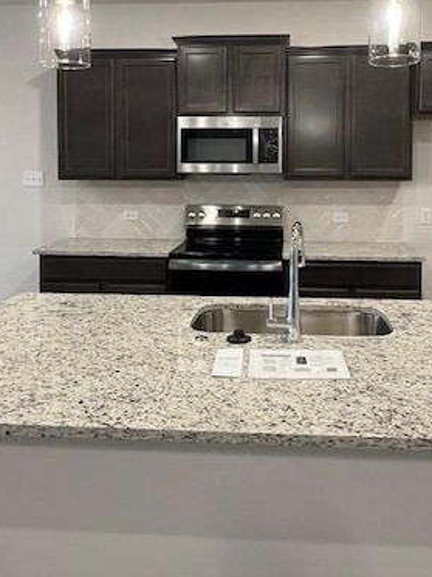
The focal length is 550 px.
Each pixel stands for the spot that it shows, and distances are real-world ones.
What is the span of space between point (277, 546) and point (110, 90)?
319 cm

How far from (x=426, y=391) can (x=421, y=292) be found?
2.63 meters

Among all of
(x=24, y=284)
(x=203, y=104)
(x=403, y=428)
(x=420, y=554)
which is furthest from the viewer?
(x=24, y=284)

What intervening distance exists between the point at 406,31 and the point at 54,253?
291 cm

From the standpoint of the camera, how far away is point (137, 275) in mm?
3847

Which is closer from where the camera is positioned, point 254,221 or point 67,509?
point 67,509

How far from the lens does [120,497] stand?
179cm

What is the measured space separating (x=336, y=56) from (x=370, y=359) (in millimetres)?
2635

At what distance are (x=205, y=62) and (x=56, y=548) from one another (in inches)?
118

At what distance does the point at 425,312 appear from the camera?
2.24m

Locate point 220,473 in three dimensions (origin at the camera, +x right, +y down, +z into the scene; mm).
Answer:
(21, 506, 1727)

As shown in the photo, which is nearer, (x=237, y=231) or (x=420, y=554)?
(x=420, y=554)

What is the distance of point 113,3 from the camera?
4.06 m

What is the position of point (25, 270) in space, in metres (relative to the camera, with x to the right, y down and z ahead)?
(-1.52, -0.20, 4.64)

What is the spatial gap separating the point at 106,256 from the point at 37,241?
1.01 metres

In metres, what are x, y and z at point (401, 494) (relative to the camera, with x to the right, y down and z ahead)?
(0.53, 0.55, 1.66)

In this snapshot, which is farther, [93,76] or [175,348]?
[93,76]

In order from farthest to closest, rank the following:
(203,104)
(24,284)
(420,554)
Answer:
(24,284), (203,104), (420,554)

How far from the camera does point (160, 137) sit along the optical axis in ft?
12.8

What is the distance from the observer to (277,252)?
12.7ft

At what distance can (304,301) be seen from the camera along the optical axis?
7.52 ft

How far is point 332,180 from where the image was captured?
3.97m

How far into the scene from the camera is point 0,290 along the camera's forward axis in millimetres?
4720
